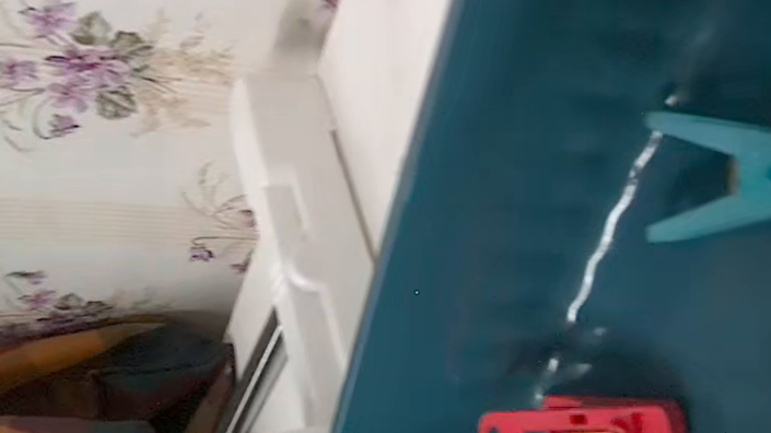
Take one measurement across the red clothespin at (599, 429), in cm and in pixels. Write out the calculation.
Physical size ≈ 5.9 cm
Edge pixels: (479, 429), (688, 429)
Size in the image = 688 - 479 = 209 px
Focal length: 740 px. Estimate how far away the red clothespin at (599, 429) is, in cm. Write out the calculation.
Distance = focal length * physical size / size in the image = 740 * 5.9 / 209 = 20.9 cm
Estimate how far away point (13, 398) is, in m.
0.513
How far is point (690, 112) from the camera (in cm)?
17.6
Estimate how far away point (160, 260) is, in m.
0.548
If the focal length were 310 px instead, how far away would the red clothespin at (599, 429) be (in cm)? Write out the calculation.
Distance = focal length * physical size / size in the image = 310 * 5.9 / 209 = 8.8 cm
